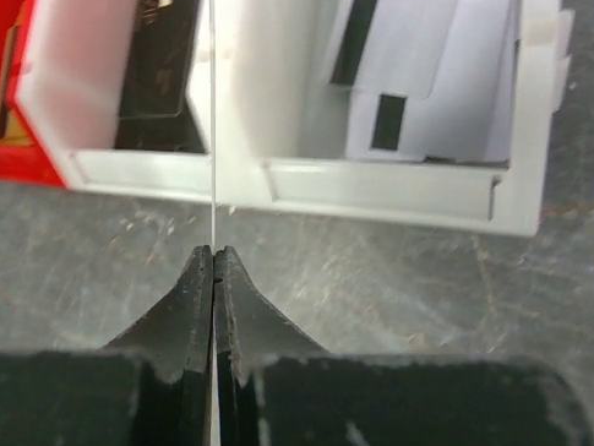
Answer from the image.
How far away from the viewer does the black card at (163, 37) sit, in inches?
11.9 inches
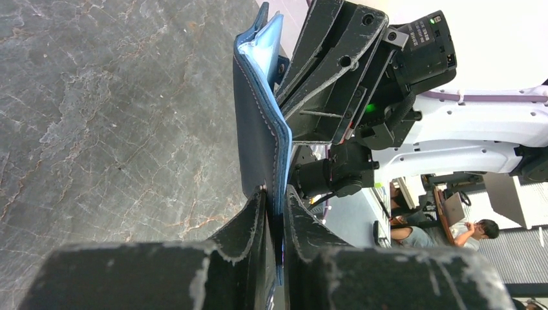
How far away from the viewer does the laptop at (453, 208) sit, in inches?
120.7 inches
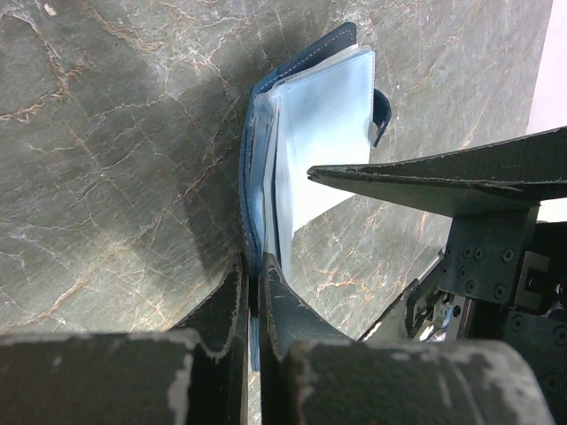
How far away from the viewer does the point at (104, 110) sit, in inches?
5.4 inches
